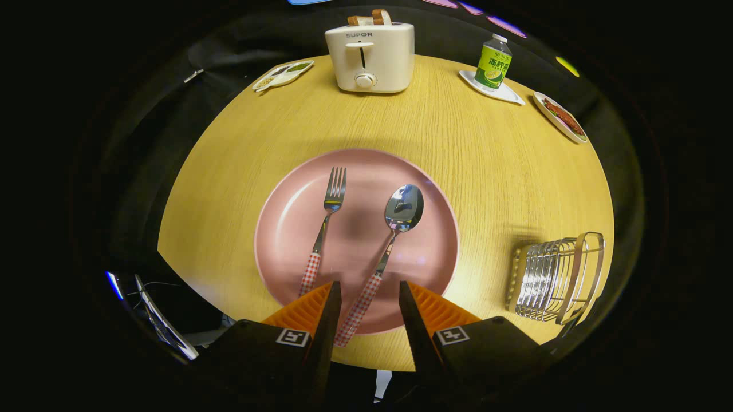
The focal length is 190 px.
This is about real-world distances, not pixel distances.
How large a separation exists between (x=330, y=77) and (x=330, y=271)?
17.17 inches

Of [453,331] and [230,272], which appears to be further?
[230,272]

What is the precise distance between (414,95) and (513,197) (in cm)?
24.4

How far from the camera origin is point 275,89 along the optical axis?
0.313 meters

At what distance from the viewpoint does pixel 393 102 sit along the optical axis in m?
0.251

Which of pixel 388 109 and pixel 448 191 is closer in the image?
pixel 448 191

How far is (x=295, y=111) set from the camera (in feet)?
0.863

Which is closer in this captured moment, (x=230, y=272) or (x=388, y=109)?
(x=230, y=272)

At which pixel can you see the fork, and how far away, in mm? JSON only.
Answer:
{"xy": [324, 229], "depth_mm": 182}

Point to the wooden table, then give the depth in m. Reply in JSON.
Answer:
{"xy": [487, 166], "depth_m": 0.201}

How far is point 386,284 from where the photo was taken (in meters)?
0.166

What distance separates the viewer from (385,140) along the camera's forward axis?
22.3 centimetres

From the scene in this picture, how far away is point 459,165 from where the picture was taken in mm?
204

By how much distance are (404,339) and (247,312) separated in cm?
19.2

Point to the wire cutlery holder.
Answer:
(558, 277)

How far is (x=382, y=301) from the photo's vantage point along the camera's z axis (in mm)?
161

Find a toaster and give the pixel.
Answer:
[370,57]

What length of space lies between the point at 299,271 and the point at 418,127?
9.90 inches

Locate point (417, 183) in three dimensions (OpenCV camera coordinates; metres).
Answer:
(0.048, -0.035, 0.188)

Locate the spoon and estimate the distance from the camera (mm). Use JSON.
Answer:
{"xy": [385, 257], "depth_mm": 170}

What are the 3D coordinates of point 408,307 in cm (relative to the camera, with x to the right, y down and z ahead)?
(2.4, 6.8, 10.4)

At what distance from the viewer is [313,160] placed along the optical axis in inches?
7.53

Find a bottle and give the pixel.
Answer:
(493, 62)
